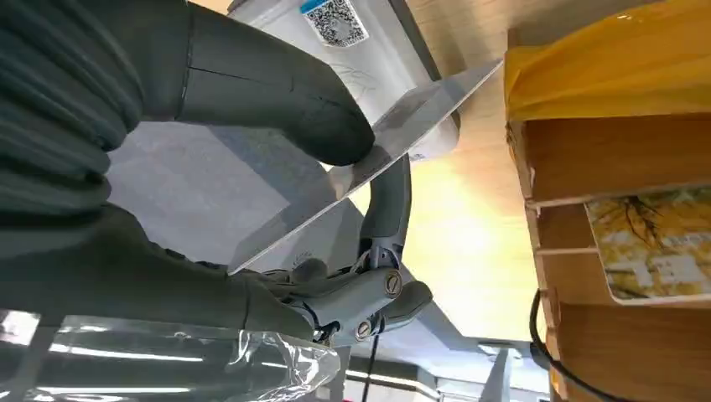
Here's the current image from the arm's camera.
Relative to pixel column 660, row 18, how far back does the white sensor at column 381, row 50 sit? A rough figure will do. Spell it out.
Four centimetres.
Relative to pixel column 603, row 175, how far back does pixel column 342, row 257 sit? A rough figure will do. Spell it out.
One hundred seven centimetres.
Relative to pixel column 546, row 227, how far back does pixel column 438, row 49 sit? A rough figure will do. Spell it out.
Three centimetres.
